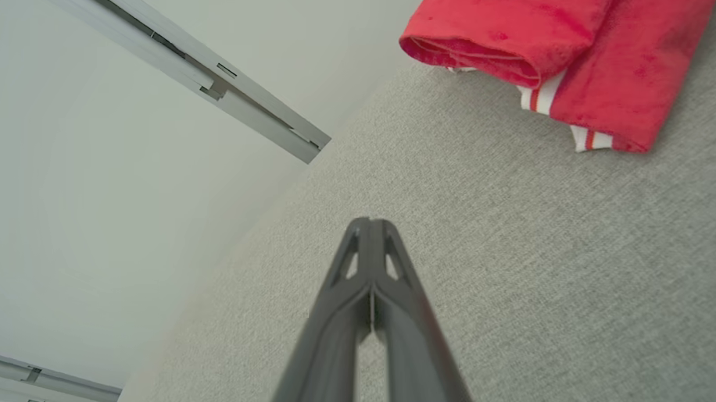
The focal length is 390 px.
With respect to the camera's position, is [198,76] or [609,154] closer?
[609,154]

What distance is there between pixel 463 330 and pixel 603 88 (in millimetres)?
118

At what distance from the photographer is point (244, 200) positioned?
2.736 feet

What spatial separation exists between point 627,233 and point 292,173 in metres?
0.706

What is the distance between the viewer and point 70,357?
1.043 meters

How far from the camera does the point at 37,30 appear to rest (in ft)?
1.925

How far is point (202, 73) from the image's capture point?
0.678 meters

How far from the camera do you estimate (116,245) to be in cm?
85.4

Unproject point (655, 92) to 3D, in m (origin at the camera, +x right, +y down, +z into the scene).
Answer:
(0.112, -0.041, 0.142)

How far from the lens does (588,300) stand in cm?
14.4

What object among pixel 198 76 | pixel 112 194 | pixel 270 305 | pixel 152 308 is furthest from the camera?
pixel 152 308

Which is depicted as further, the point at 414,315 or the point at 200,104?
the point at 200,104

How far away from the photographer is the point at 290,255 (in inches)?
13.68

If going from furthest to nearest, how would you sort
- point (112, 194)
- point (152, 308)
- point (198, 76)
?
point (152, 308) → point (112, 194) → point (198, 76)

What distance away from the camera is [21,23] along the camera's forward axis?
577 mm

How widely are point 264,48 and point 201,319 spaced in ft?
1.514

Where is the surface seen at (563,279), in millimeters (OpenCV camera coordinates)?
(82, 31, 154)

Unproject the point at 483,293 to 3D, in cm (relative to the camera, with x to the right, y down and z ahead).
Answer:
(5.8, 4.2, 17.8)

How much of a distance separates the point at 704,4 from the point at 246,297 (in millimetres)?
377

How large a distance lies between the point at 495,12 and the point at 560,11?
0.029 m

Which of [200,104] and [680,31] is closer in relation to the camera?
[680,31]

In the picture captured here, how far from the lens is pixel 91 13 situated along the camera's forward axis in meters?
0.590

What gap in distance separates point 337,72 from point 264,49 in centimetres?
13.4
